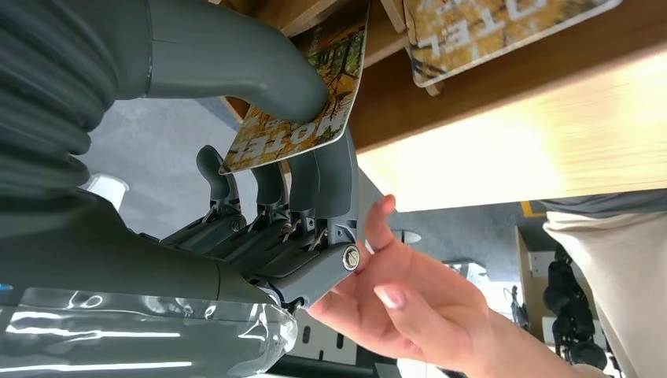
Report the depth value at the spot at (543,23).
8 cm.
